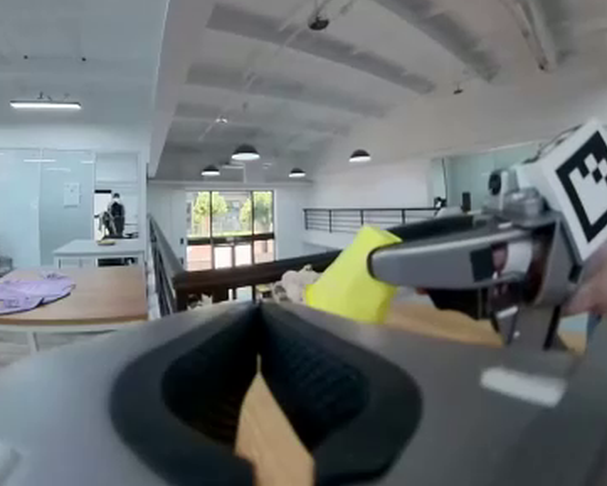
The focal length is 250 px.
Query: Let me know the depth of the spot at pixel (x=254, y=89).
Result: Approximately 410.1 centimeters.
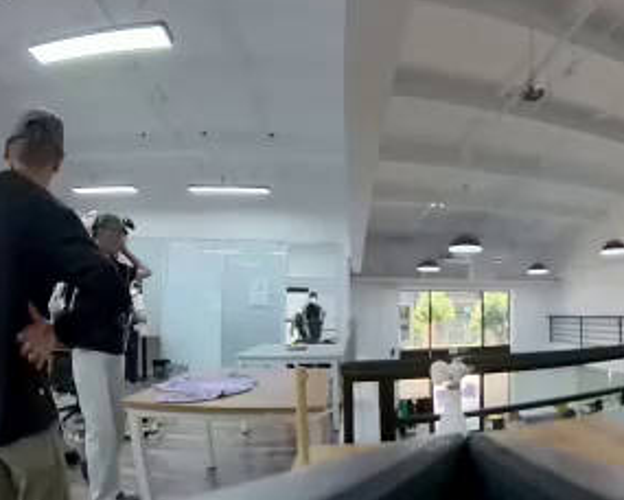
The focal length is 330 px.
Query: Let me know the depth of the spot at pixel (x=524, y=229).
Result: Approximately 582.3 centimeters.
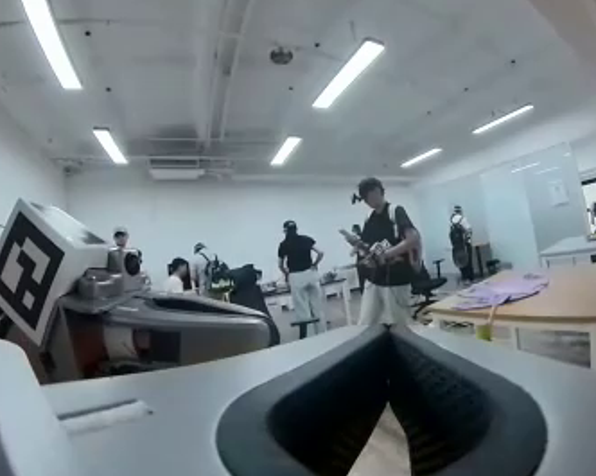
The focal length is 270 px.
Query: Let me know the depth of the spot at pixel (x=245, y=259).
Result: Approximately 553.8 centimeters.
